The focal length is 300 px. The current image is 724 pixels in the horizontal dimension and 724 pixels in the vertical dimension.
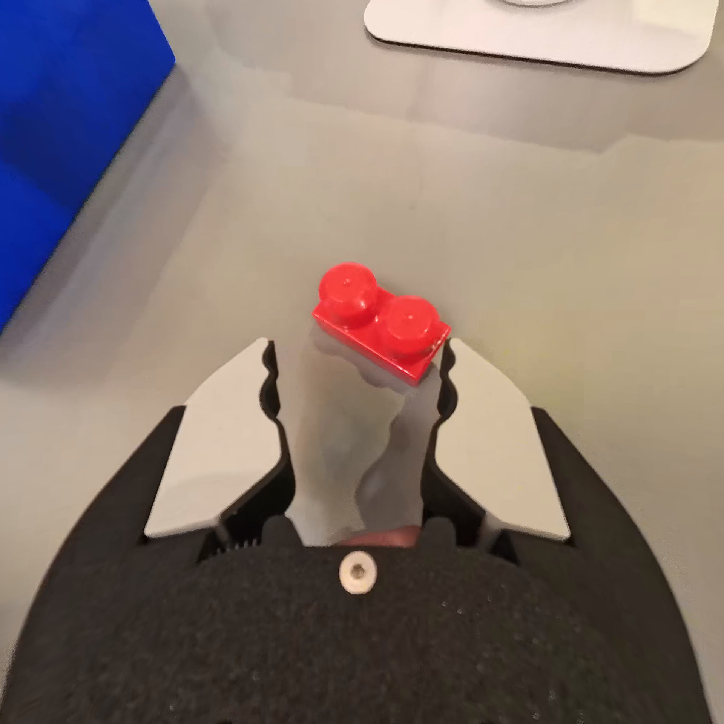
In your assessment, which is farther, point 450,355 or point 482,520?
point 450,355

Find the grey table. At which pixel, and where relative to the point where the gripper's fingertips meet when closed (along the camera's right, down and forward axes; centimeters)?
(548, 254), offset (10.4, -5.0, 2.5)

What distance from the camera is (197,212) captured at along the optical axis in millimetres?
206

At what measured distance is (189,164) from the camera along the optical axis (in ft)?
0.72

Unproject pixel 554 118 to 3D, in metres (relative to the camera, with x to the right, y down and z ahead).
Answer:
(0.121, -0.153, 0.191)

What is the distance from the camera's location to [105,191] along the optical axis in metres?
0.22

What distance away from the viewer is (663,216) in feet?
0.54

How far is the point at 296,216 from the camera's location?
19.6 cm

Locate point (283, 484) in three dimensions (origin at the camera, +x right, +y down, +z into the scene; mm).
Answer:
(-18, 29, 71)

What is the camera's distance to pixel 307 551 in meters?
0.05

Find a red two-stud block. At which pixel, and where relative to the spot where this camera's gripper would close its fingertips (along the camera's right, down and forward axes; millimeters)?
(380, 325), offset (9, -7, -9)

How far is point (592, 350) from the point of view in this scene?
152 mm

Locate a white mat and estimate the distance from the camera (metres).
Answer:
[587,39], 0.199 metres

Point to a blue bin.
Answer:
(59, 137)

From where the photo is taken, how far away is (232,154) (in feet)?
0.71

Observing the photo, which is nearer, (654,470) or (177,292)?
(654,470)

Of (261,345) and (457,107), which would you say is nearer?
(261,345)

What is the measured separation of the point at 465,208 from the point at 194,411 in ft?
0.59

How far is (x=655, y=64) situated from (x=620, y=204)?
0.340 ft

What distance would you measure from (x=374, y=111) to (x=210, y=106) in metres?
0.13

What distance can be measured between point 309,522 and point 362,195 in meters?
0.19
